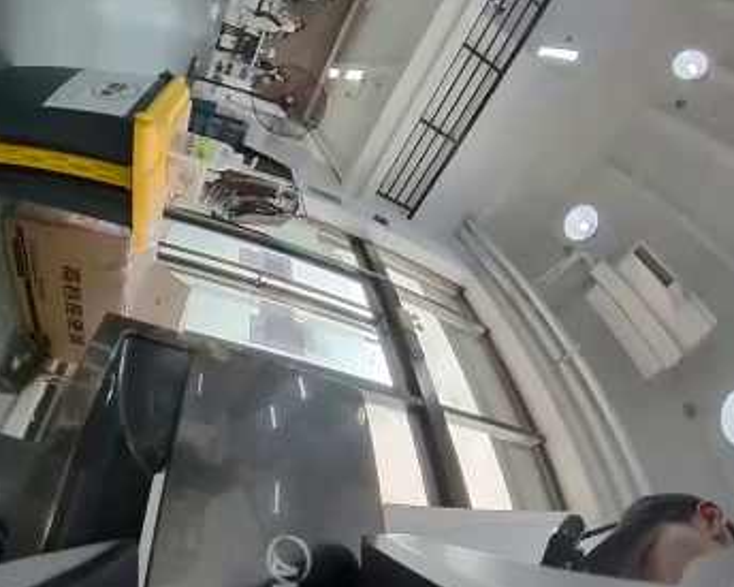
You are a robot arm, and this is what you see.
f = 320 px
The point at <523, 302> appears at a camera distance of 446.3cm.
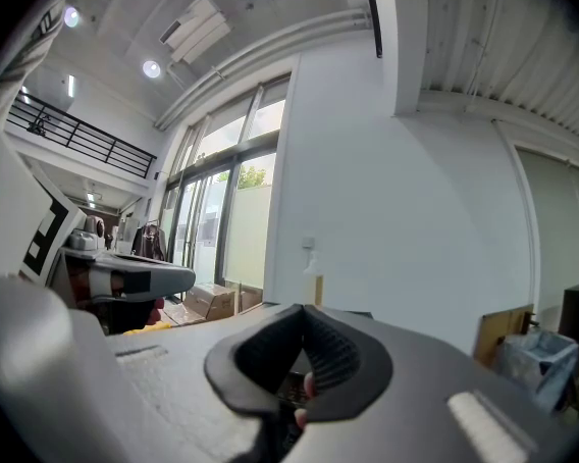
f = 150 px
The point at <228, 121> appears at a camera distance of 268.4cm.
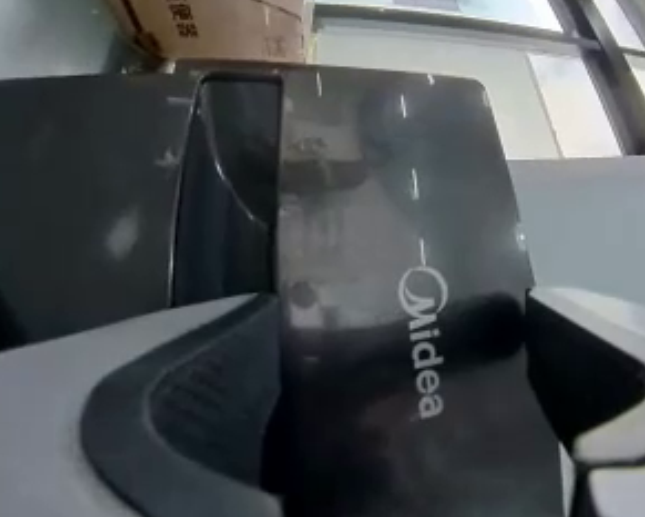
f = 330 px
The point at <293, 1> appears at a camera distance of 89.7cm.
